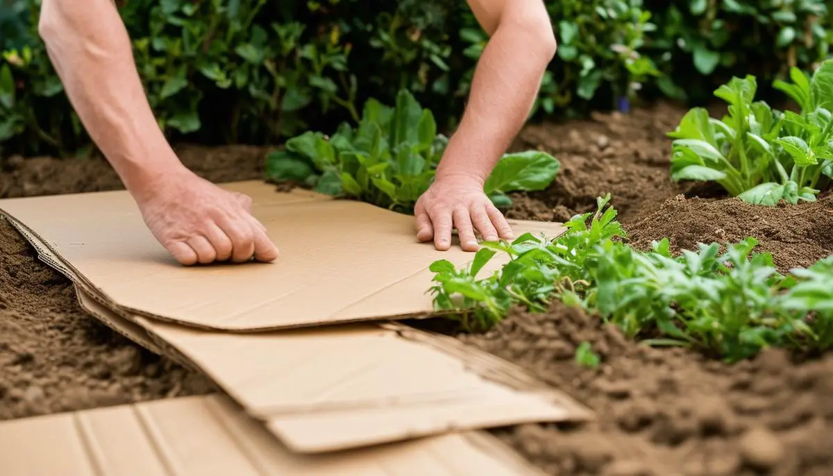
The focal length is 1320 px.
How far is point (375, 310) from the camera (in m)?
1.279
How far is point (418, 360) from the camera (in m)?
1.184
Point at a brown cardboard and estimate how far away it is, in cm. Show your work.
Pixel: (361, 380)
Endpoints: (82, 301), (590, 413)
Span in pixels = √((590 - 82)² + (413 - 301)²) = 520 px
Actual span ≈ 45.0 cm
Depth = focal length · actual span / span in pixels = 1320 · 45.0 / 520 = 114.2 cm
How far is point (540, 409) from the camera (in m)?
1.104
